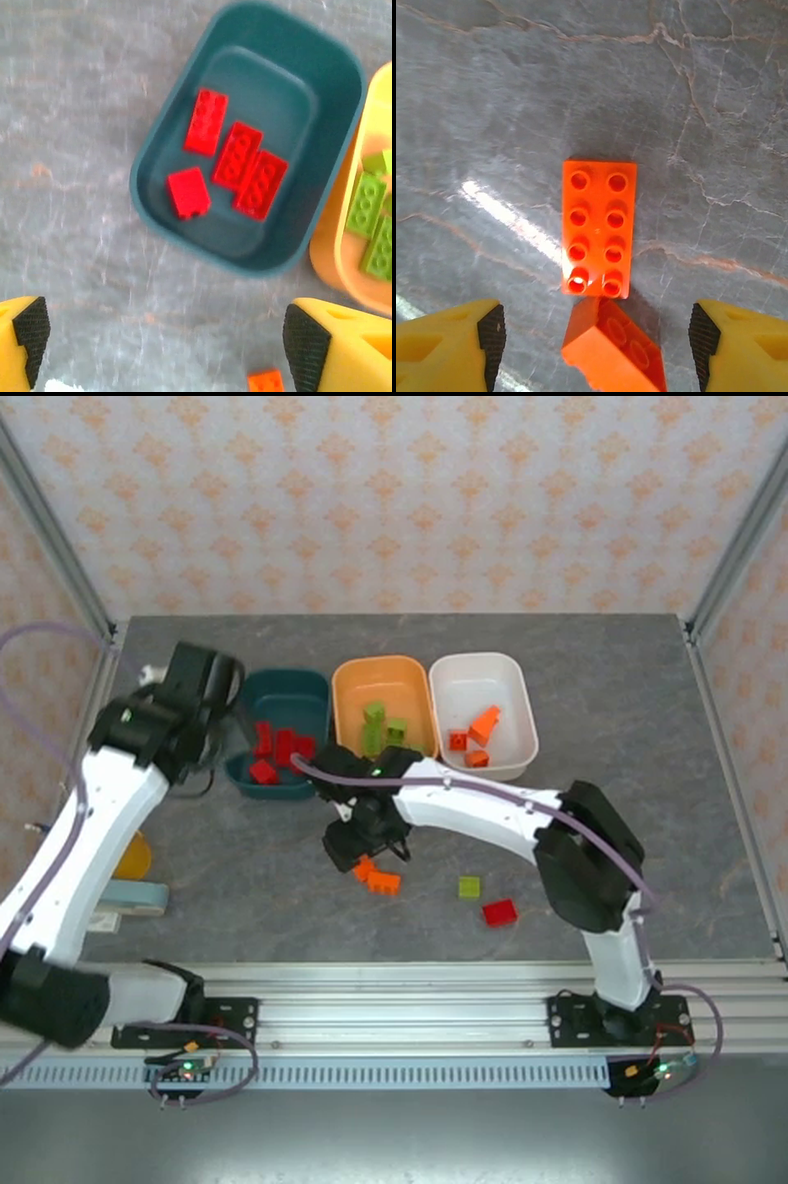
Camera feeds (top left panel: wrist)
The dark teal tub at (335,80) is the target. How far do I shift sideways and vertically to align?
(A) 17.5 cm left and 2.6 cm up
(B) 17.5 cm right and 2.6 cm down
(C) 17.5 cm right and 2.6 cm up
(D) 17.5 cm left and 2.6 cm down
(C)
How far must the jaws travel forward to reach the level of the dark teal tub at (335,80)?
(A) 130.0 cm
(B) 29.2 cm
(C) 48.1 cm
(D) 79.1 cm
(B)
